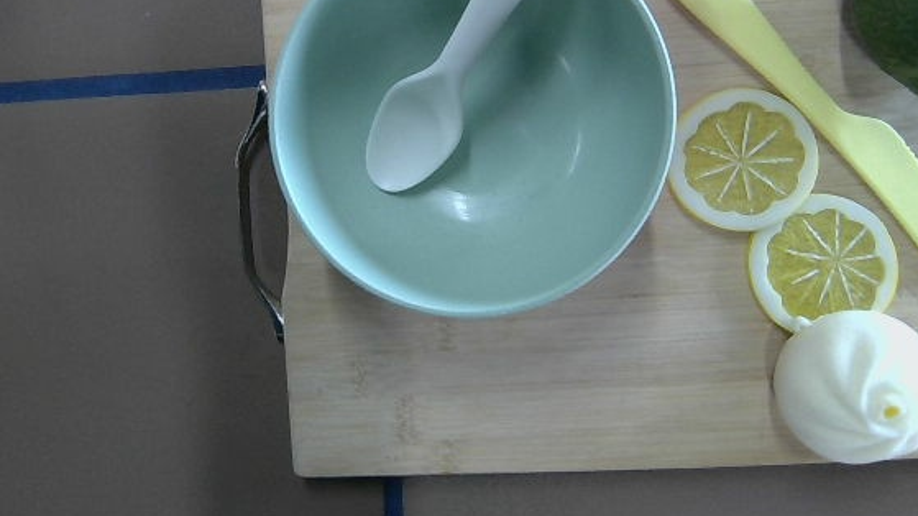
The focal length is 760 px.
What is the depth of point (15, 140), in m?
0.367
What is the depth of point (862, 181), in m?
0.310
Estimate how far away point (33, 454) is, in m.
0.366
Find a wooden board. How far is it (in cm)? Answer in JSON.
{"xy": [642, 370], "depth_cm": 31.9}
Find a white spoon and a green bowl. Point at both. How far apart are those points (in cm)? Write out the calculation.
White spoon: at (416, 129), depth: about 29.5 cm
Green bowl: at (550, 181), depth: about 29.1 cm
Gap in the image plane: about 5.5 cm
Depth gap = 29.5 - 29.1 = 0.4 cm
Distance = sqrt(gap in the image plane^2 + depth gap^2) = sqrt(5.5^2 + 0.4^2) = 5.5 cm
